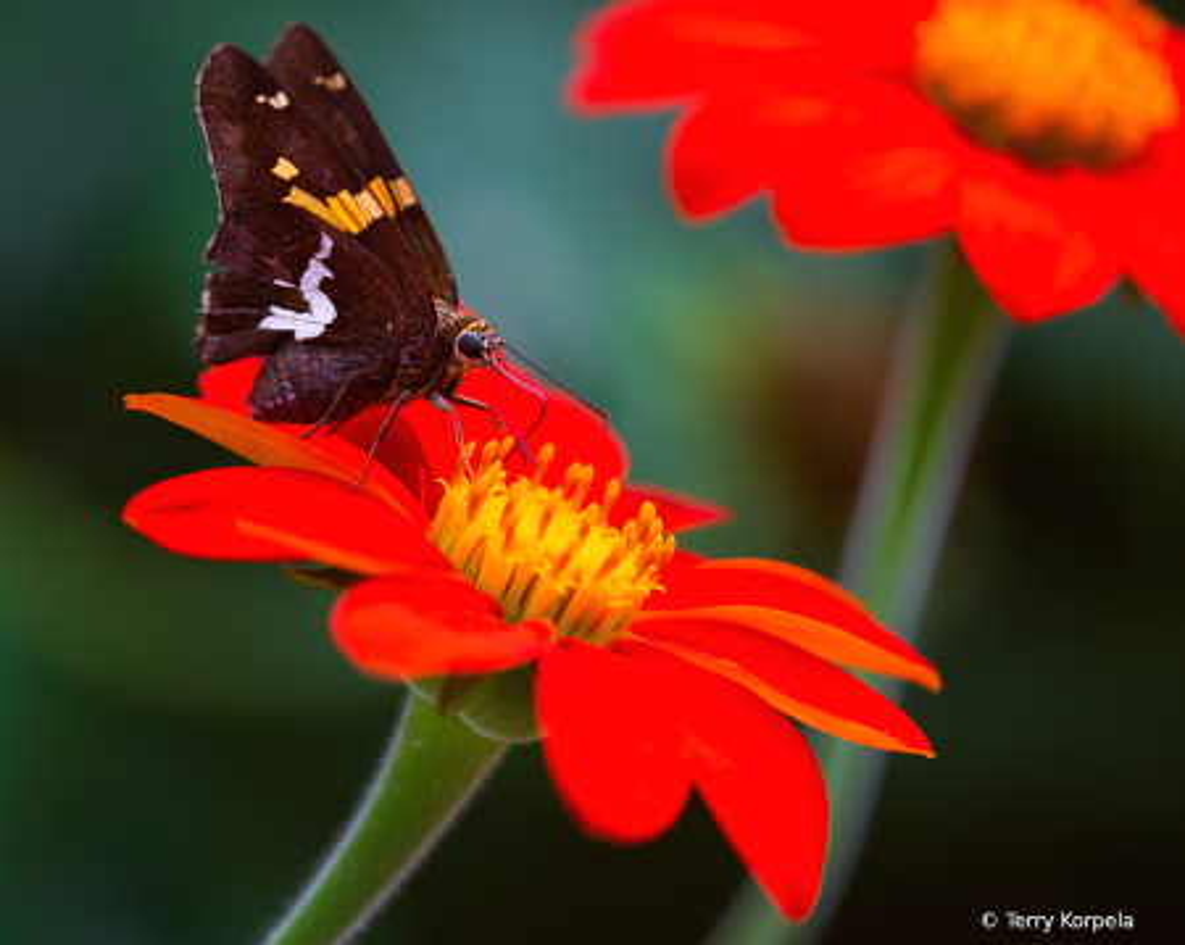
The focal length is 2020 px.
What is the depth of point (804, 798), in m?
0.13
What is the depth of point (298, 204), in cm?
15.4
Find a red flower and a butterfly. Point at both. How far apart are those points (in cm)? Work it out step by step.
Red flower: at (559, 609), depth ≈ 14.2 cm
Butterfly: at (325, 246), depth ≈ 15.4 cm
Gap in the image plane ≈ 3.2 cm
Depth gap = 15.4 − 14.2 = 1.2 cm
Straight-line distance = √(gap in the image plane² + depth gap²) = √(3.2² + 1.2²) = 3.4 cm
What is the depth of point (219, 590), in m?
0.19
